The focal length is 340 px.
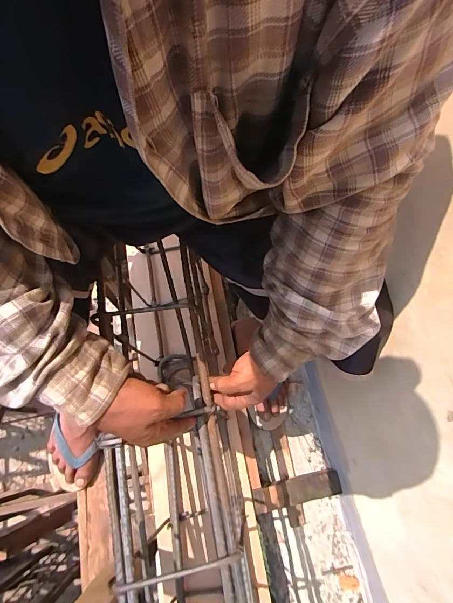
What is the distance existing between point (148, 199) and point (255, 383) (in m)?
0.240

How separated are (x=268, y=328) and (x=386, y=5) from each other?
0.305m

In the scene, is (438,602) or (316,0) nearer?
(316,0)

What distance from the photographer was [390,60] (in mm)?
172

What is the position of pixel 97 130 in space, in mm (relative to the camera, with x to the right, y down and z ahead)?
(-98, -130, 259)

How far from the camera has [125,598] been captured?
14.58 inches

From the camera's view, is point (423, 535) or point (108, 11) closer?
point (108, 11)

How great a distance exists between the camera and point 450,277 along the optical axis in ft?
1.098

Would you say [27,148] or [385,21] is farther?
[27,148]

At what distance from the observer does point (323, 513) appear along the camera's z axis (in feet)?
2.490

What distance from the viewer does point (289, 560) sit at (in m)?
0.752

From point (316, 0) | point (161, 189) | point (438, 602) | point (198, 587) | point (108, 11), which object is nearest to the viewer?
point (108, 11)

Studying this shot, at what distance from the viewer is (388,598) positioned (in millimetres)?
582

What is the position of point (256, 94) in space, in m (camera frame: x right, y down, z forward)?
(0.018, -0.123, 0.202)

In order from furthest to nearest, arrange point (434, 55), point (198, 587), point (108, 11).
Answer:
point (198, 587)
point (434, 55)
point (108, 11)

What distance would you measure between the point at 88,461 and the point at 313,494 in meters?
0.472

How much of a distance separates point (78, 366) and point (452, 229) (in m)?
0.379

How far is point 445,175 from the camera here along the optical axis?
320mm

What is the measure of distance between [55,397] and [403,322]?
0.391m

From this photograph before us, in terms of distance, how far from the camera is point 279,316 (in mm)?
385

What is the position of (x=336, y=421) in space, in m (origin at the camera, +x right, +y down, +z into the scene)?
(0.222, 0.242, 0.688)

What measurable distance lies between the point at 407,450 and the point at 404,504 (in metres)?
0.091

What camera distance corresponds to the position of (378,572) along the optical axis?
60.2 cm
